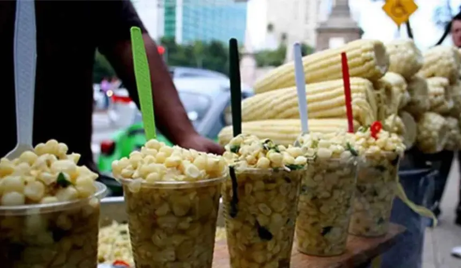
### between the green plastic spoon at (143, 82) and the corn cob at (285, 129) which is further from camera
corn cob

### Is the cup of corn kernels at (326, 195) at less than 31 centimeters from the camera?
Nope.

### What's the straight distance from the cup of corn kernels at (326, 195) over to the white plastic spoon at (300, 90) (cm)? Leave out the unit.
11.8

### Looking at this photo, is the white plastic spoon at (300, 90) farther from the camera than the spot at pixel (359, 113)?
Nope.

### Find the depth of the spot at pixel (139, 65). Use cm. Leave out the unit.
67.1

